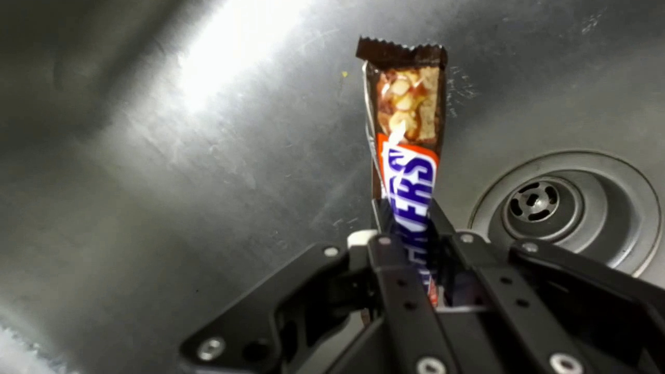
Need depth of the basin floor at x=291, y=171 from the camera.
24.2cm
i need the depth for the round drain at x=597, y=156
22.6cm
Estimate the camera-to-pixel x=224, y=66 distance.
22.0cm
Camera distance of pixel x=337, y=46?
21.1cm
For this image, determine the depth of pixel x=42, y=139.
19.7cm
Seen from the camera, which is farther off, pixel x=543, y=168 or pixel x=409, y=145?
pixel x=543, y=168
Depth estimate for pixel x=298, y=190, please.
24.7cm
